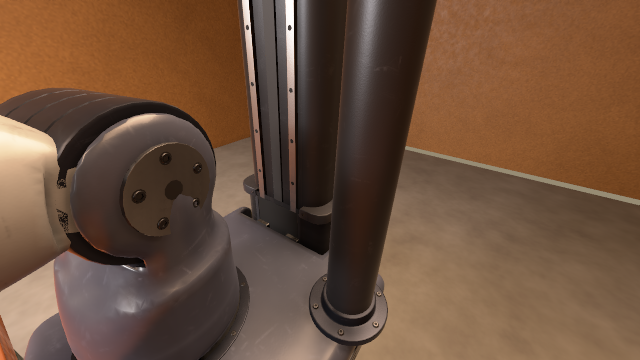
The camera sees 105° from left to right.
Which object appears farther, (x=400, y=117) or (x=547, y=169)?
(x=547, y=169)

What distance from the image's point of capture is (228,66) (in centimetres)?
290.3

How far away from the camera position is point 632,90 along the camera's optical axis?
6.978ft

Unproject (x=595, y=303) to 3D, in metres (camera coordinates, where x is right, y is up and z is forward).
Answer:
(1.496, -0.670, 1.348)

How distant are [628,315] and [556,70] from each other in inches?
83.35

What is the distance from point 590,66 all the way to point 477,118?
36.40 inches

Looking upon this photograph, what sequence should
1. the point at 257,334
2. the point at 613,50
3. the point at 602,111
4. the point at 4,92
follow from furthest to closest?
the point at 602,111
the point at 613,50
the point at 4,92
the point at 257,334

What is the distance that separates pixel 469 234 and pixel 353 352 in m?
1.887

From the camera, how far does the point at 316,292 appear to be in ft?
0.955

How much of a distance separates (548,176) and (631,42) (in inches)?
49.76

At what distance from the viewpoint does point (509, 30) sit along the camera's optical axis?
241.1 centimetres

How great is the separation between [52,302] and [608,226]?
145.52 inches

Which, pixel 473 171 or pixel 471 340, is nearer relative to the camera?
pixel 471 340

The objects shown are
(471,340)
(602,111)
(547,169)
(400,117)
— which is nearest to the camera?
(400,117)

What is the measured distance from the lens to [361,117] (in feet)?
0.528

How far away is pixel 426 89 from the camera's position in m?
3.010

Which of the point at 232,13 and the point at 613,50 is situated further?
the point at 232,13

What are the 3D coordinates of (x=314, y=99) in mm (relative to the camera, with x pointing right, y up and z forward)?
(-6, 90, 279)

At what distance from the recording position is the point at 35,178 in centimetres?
11.4

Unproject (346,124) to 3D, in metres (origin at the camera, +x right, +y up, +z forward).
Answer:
(0.018, 0.038, 0.171)

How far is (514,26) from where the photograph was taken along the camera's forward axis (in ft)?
7.813

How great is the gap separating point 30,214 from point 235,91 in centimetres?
330.1

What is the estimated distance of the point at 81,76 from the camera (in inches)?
75.11
